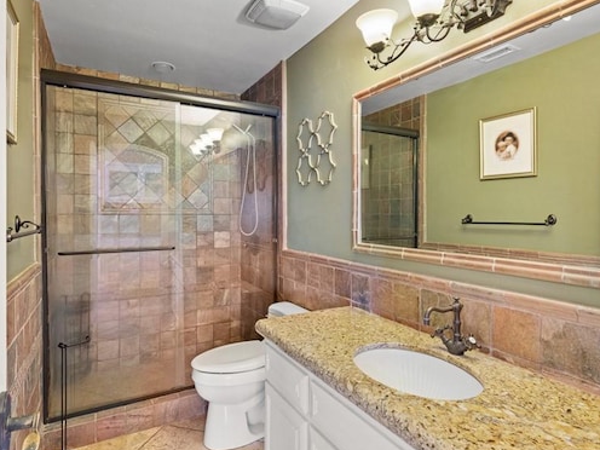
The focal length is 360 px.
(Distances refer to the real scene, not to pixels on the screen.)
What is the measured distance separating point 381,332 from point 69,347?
6.49 ft

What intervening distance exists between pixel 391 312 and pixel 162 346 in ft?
6.02

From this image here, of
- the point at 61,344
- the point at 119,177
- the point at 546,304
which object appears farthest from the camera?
the point at 119,177

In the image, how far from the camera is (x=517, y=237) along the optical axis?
1210 millimetres

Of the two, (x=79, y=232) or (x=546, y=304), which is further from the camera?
(x=79, y=232)

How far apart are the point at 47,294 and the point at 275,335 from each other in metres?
1.49

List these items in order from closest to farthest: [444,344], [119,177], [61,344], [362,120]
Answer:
[444,344] → [362,120] → [61,344] → [119,177]

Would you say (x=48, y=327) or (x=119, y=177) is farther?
(x=119, y=177)

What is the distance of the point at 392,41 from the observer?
5.31ft

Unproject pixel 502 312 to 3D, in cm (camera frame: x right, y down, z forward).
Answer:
(67, 29, 122)

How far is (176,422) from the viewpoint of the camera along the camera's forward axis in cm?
237

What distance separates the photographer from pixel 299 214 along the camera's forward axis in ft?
7.83

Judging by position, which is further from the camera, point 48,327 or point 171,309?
point 171,309

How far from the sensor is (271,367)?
156 cm

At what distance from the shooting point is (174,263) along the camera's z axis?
110 inches

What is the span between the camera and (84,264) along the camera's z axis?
2381mm

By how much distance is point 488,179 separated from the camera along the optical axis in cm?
131

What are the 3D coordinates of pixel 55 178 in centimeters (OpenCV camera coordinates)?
(-149, -28, 212)

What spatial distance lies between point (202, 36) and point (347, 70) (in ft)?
3.07

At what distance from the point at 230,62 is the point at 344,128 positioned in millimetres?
1117

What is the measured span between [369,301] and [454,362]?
0.58 metres

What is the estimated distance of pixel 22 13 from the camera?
4.96 ft

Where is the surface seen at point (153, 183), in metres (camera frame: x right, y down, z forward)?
(-1.12, -0.32, 2.68)
